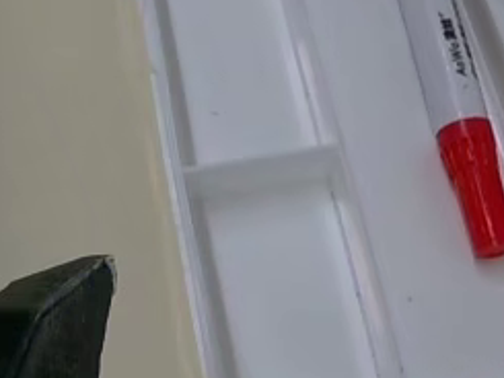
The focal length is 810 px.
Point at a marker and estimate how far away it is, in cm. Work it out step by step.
Location: (447, 72)
Edge pixels: (414, 51), (466, 37)
Span in the image = sqrt((466 - 414)^2 + (51 - 37)^2) = 54 px
True span: about 1.3 cm
Distance = focal length * true span / span in the image = 810 * 1.3 / 54 = 19.5 cm
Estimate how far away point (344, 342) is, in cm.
18.0
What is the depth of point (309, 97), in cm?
20.5
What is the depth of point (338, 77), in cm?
20.7
